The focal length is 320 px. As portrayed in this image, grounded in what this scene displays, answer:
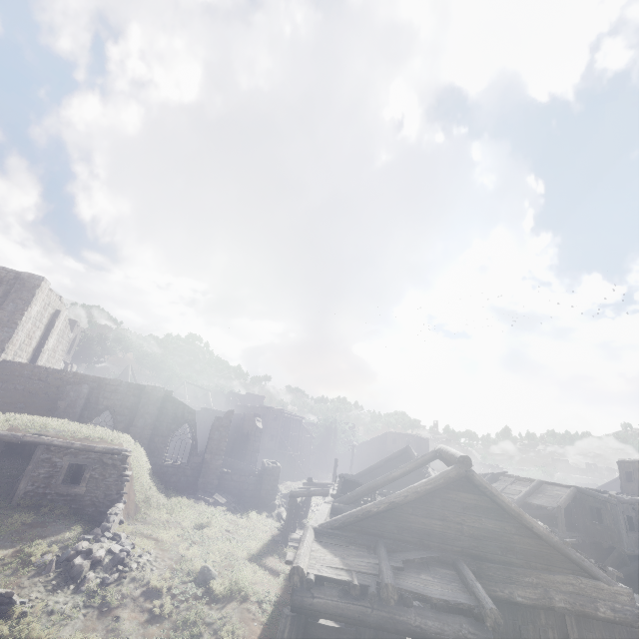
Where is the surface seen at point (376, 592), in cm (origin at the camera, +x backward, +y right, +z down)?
(-748, 134, 640)

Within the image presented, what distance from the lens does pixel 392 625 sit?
7.21 m

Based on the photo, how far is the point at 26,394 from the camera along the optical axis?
68.0 ft

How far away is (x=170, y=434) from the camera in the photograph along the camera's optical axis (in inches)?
923

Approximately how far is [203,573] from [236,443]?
2377 cm

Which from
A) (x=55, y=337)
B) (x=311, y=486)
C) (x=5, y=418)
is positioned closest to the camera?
(x=5, y=418)

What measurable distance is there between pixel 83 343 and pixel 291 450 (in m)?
64.0

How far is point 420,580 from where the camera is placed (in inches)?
324

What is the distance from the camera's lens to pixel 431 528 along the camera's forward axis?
979cm

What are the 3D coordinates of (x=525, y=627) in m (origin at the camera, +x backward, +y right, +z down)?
(-8.59, 5.55, 8.28)

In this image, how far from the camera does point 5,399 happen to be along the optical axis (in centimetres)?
2023

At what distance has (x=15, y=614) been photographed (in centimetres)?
862

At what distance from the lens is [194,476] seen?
23.3 m

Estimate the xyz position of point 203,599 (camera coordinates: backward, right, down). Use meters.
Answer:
(-10.92, -3.98, 9.57)

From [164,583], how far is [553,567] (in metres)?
12.4

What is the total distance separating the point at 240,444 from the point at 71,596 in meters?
26.1

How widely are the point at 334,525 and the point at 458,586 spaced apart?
3.61m

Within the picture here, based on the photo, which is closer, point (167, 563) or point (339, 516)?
point (339, 516)

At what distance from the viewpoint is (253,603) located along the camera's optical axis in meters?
11.4

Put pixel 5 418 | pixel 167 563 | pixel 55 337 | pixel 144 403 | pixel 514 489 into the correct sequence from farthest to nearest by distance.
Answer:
pixel 55 337
pixel 514 489
pixel 144 403
pixel 5 418
pixel 167 563

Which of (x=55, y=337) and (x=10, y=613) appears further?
(x=55, y=337)

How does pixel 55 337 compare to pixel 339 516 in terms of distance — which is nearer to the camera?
pixel 339 516

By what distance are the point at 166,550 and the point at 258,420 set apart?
20.9 metres
